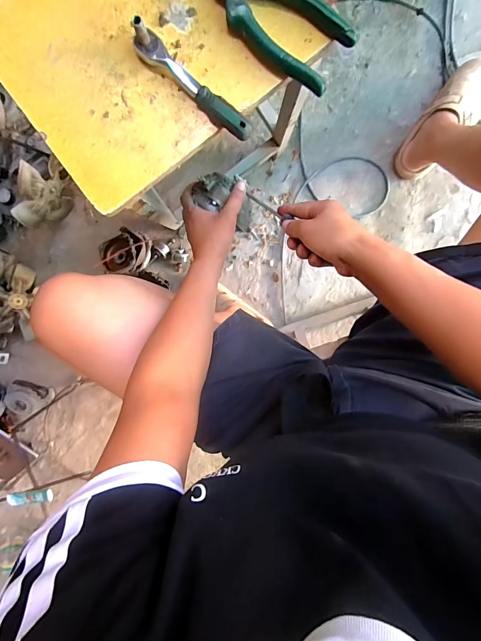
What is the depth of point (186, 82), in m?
0.338
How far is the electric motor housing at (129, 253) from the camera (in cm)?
79.8
